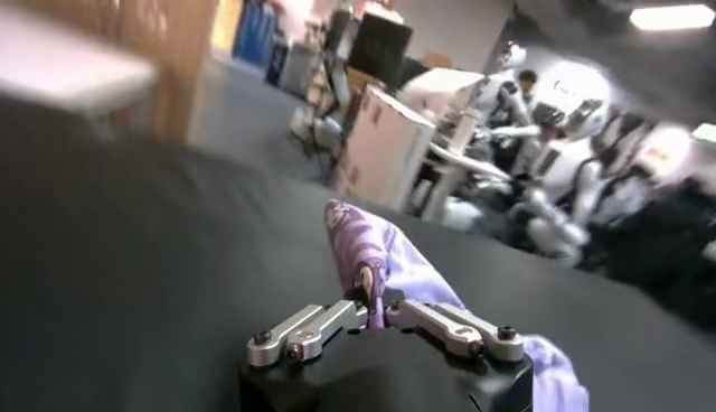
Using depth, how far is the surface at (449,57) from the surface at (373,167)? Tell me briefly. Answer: Roughly 6.03 m.
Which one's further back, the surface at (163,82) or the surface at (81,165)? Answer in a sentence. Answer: The surface at (163,82) sits farther back.
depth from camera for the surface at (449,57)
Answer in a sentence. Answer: Its depth is about 6.74 m.
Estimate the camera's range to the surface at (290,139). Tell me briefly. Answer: Close to 3.74 m.
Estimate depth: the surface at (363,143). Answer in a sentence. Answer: Its depth is about 1.74 m.
